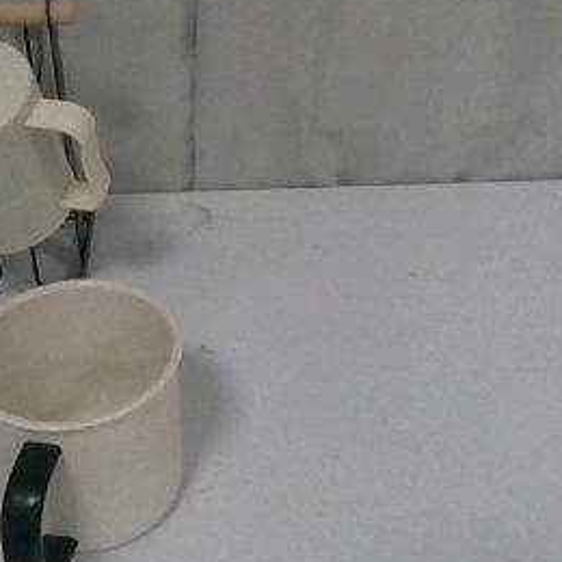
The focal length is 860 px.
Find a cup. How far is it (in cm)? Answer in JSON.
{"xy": [68, 370], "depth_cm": 42.8}
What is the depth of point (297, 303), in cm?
52.1
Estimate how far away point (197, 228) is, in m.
0.597
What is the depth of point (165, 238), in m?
0.585
